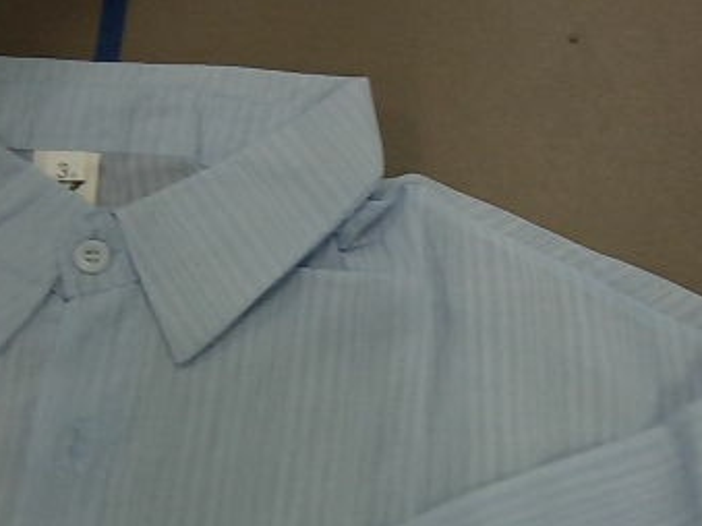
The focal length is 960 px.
Please report the distance between the lens and the point at (38,437). I need it in cm. Just the number.
Answer: 33.0
Where along the depth axis is the point at (334,394), counting from the camera? I need it in cm. Just the number.
Answer: 33.6
Estimate the camera's range to the point at (522,158). I need it in cm. Just the number.
Answer: 36.7
what is distance between the point at (522,158) and the point at (59,241)
I need it in cm. Just the number.
Answer: 17.7
